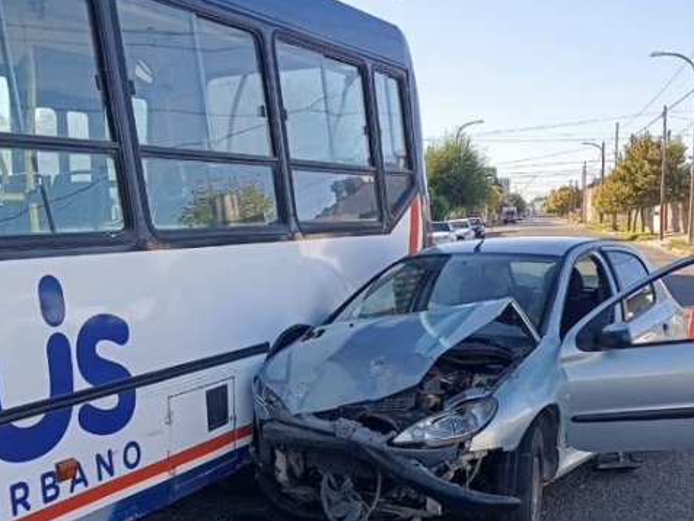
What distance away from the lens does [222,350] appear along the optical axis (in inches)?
168

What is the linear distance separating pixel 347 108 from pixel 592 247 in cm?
206

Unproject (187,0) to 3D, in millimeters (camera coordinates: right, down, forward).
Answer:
(-846, -1377, 4147)

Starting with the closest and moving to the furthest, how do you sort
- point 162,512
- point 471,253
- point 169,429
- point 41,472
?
point 41,472
point 169,429
point 162,512
point 471,253

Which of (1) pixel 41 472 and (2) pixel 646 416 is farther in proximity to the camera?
(2) pixel 646 416

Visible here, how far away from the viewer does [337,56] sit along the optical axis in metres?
5.53

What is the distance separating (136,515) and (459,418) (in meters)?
1.64

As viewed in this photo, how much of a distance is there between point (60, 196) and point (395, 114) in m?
3.54

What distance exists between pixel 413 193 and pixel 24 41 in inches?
151

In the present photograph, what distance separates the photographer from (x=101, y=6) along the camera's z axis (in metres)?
3.63

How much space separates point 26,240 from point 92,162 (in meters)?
0.54

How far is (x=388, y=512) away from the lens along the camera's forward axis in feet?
12.9

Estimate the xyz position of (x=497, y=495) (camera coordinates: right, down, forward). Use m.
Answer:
(0.77, 1.20, 3.91)

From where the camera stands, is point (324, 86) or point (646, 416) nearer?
point (646, 416)

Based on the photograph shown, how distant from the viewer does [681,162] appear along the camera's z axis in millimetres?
47785

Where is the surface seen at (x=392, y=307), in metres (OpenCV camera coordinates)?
(0.31, 0.32, 5.20)

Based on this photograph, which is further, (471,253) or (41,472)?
(471,253)

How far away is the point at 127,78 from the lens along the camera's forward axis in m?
3.75

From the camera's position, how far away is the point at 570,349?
4559mm

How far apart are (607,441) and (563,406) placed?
376 mm

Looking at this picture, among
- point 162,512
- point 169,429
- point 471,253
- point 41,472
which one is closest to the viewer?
point 41,472

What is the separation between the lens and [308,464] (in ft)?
13.5

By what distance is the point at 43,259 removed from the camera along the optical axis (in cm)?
325
